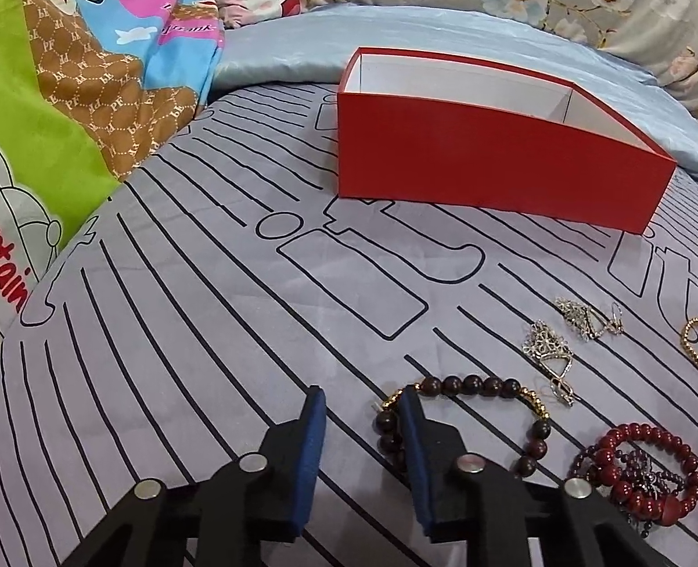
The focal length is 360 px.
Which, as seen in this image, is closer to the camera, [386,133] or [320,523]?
[320,523]

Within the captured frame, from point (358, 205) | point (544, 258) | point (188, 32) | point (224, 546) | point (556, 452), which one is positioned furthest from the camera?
point (188, 32)

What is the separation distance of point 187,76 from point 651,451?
52.4 cm

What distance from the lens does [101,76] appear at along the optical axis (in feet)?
0.875

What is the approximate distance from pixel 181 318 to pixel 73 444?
7.8 cm

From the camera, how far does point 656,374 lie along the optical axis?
126mm

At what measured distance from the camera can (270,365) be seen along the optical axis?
136 mm

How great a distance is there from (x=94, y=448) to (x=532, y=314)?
0.202 metres

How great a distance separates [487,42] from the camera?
1.894 ft

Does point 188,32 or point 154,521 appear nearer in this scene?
point 154,521

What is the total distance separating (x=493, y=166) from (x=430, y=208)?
0.151 ft

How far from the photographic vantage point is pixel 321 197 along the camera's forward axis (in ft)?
0.699

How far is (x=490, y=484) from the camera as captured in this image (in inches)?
2.53

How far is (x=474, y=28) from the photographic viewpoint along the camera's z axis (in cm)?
75.6

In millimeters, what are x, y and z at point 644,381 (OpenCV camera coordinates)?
(143, 45, 125)

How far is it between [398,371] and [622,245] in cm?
18.4

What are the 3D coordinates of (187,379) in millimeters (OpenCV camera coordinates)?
(-65, 38, 130)

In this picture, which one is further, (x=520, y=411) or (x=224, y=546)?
(x=520, y=411)

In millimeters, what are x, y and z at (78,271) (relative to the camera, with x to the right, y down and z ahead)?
(-164, -10, 172)

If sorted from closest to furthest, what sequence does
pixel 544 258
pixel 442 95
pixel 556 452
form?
pixel 556 452
pixel 544 258
pixel 442 95

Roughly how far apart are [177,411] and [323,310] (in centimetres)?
7.5

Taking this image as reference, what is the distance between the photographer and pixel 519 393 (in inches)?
4.91

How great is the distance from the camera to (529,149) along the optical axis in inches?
6.77
